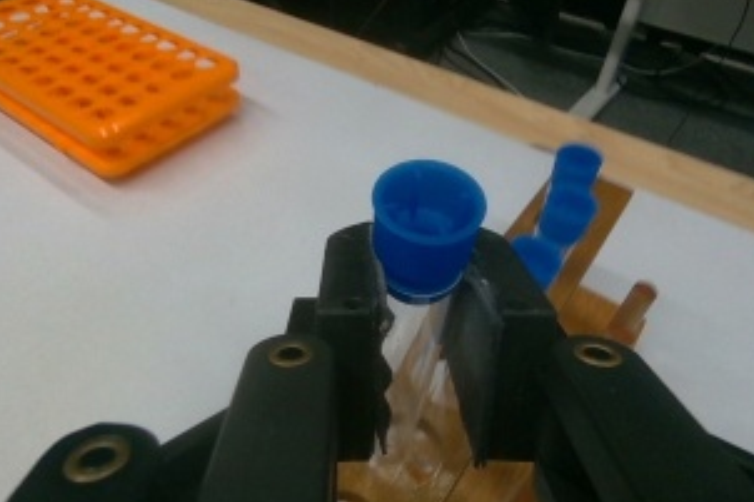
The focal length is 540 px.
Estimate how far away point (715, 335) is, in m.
0.29
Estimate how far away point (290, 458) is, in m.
0.05
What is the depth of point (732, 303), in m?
0.31
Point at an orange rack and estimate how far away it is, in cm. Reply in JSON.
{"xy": [116, 86], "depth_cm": 37.3}
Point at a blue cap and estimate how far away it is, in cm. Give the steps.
Location: (428, 196)
Edges: (429, 161), (429, 300)
Apparent span = 300 - 161 = 139 px
True span: about 2.2 cm
Distance = focal length * true span / apparent span = 540 * 2.2 / 139 = 8.5 cm
